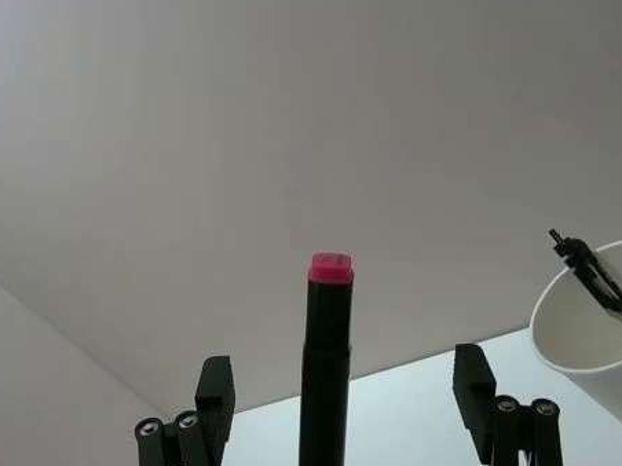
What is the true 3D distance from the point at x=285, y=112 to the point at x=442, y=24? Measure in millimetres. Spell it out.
one hundred forty-three millimetres
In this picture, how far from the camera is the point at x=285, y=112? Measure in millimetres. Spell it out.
four hundred twenty-five millimetres
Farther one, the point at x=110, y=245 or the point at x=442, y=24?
the point at x=110, y=245
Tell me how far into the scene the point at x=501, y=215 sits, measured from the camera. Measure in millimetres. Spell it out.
four hundred eighteen millimetres
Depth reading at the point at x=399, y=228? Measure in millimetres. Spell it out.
four hundred sixty-seven millimetres
